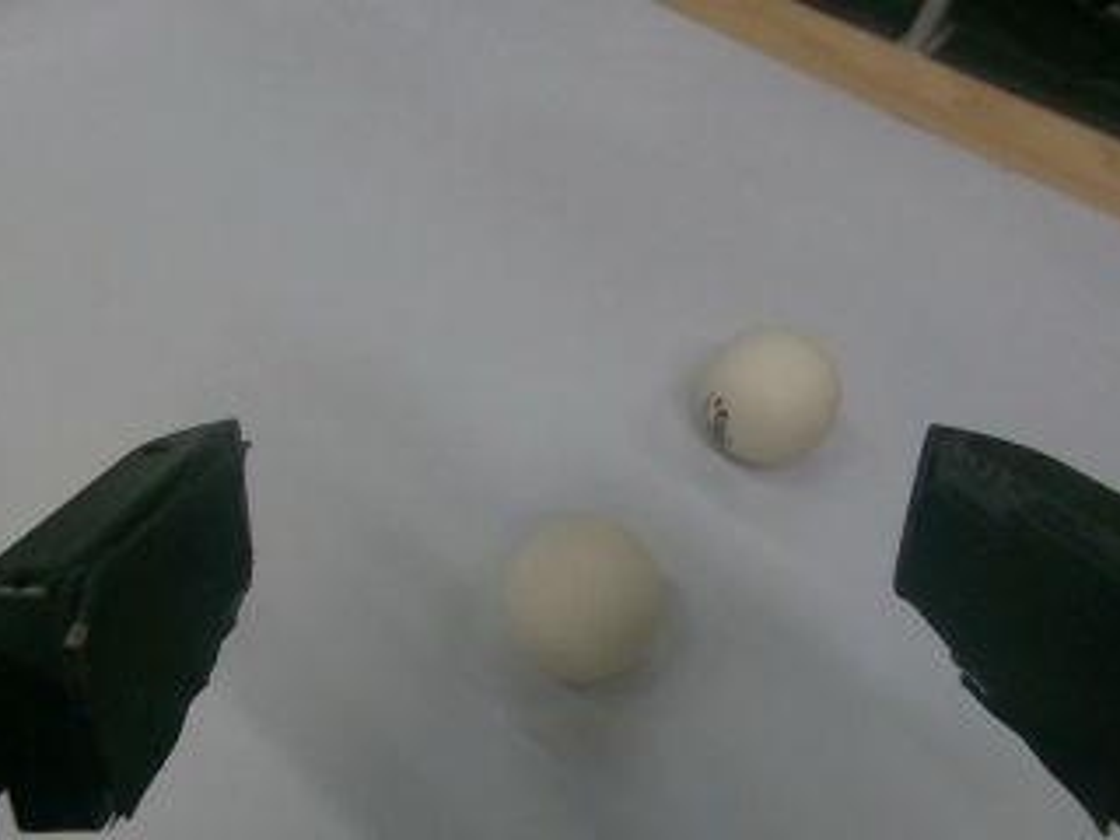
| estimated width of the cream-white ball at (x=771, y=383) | 0.04 meters |
